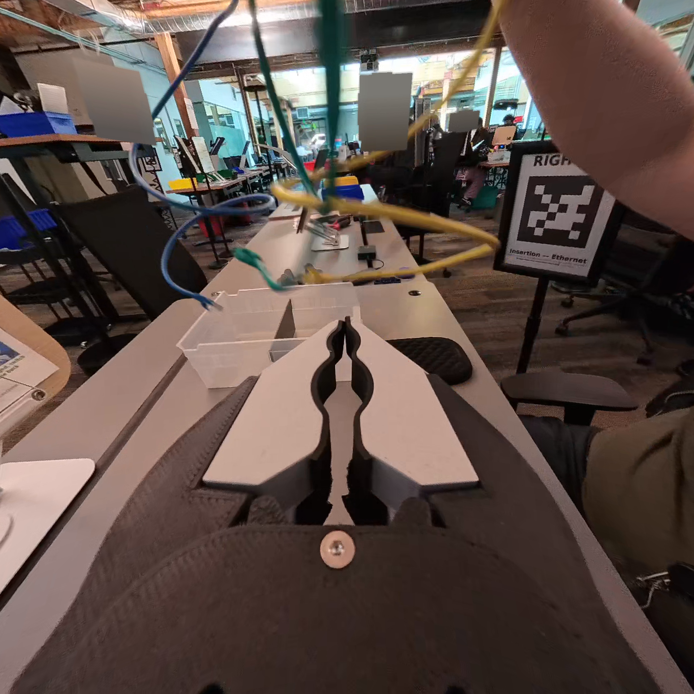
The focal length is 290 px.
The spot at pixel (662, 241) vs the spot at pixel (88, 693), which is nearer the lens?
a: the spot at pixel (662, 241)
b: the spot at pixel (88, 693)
b

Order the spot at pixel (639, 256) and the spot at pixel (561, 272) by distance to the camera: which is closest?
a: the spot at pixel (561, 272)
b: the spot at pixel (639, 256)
a

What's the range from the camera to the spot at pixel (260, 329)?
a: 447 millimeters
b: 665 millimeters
b

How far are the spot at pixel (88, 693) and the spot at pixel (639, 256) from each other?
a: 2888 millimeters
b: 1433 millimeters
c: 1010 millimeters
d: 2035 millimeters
d

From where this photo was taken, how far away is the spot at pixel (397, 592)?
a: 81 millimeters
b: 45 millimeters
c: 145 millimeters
b

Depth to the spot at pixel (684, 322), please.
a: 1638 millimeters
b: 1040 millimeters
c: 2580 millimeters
a

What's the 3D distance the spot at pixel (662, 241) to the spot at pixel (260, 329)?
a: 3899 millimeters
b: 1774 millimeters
b

